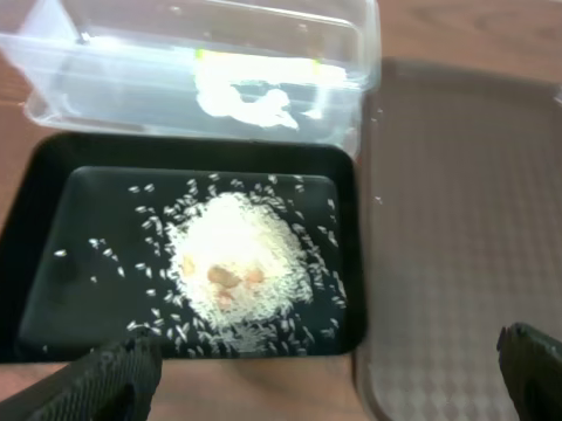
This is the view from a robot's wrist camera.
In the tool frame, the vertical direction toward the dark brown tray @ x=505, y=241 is down.
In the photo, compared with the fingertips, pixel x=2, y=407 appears lower.
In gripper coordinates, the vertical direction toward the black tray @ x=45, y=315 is down.
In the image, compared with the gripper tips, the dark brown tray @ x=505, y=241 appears higher.
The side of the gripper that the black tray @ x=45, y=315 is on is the left.
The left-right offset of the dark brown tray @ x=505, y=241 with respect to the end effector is 17.7 centimetres right.
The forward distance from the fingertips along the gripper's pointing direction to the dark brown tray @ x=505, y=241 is 25.5 centimetres.
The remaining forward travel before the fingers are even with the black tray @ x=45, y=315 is 15.2 centimetres.
